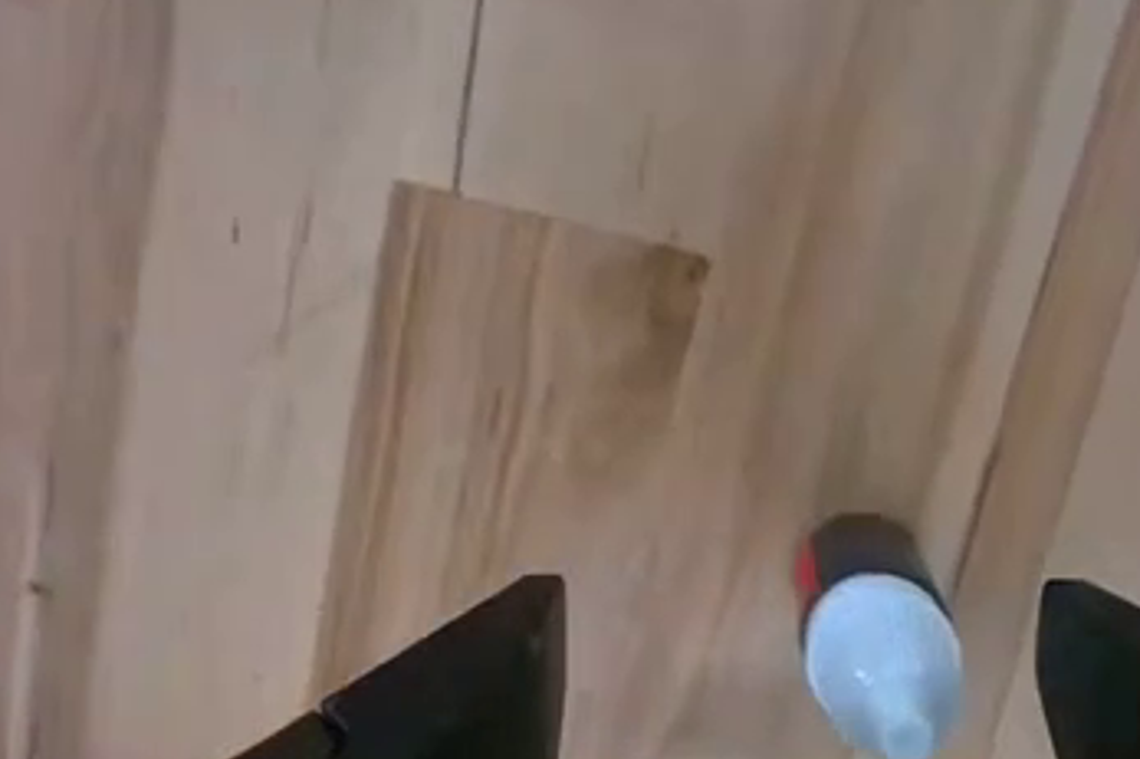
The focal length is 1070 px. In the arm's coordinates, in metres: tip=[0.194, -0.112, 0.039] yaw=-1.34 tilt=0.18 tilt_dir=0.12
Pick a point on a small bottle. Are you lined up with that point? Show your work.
Small bottle: pixel (882, 635)
Going straight down, the gripper lands at: (799, 562)
Gap right in the picture ≈ 0.009 m
Gap up in the picture ≈ -0.003 m
Picture right, in the arm's axes = (cos(yaw), sin(yaw)) = (cos(-1.34), sin(-1.34)) = (0.229, -0.973)
Picture up, in the arm's axes = (-sin(yaw), cos(yaw)) = (0.973, 0.229)
Move = gap right * picture right + gap up * picture up = 0.009 * (0.229, -0.973) + (-0.003) * (0.973, 0.229) = (-0.001, -0.009) m
Target = tip + move = (0.194, -0.112) + (-0.001, -0.009) = (0.193, -0.121) m
Length of the move = sqrt((-0.001)^2 + (-0.009)^2) = 0.009 m
Lined up (within 0.02 m)? 0.009 < 0.02, so yes
